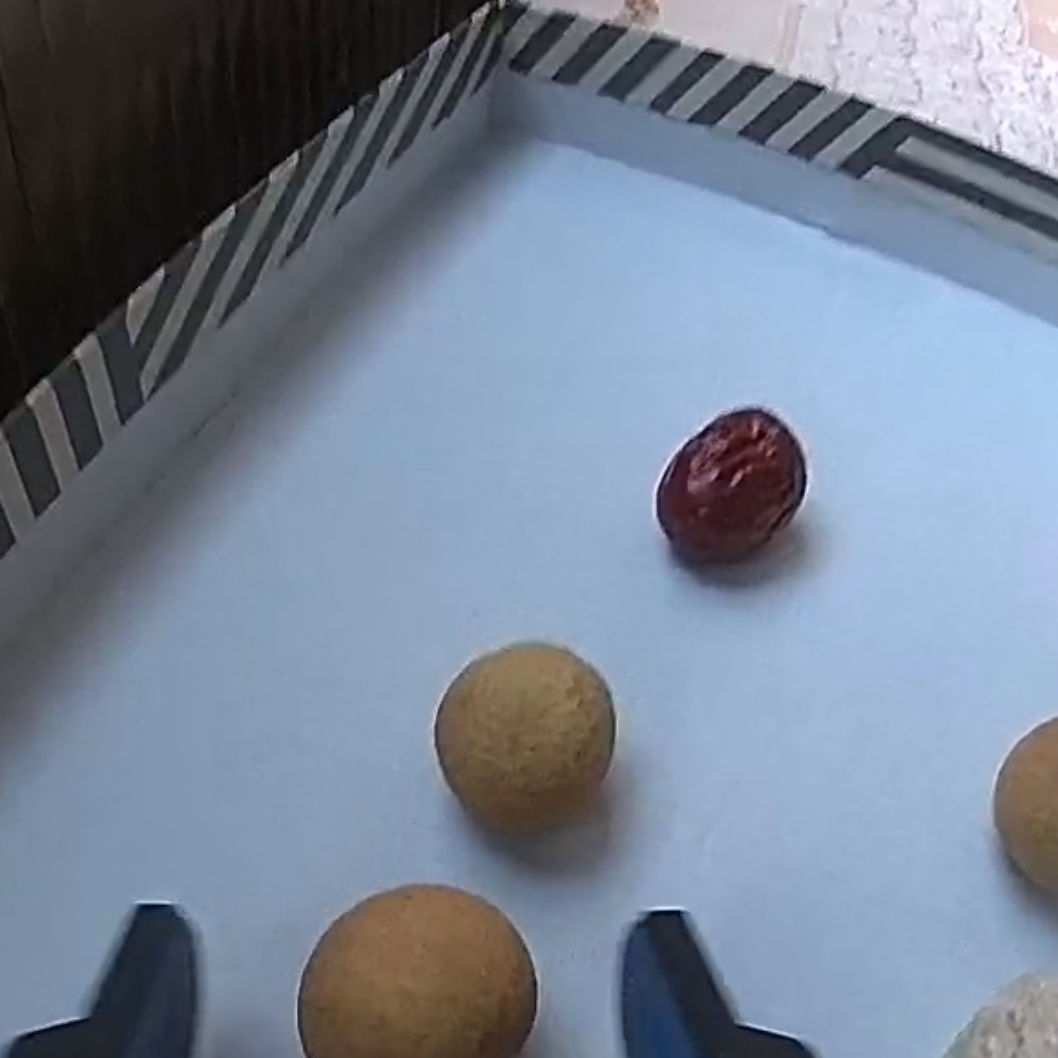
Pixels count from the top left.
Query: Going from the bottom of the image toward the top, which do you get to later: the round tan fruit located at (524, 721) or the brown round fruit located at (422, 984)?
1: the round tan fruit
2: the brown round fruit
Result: 1
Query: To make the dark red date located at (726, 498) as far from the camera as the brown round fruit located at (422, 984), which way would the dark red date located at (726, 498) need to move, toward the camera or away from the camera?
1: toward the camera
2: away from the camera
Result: 1
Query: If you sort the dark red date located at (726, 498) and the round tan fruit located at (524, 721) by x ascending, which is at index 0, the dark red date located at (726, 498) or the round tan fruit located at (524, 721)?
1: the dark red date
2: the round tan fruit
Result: 2
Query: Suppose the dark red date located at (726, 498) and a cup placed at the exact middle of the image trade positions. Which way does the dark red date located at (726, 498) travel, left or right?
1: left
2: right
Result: 1
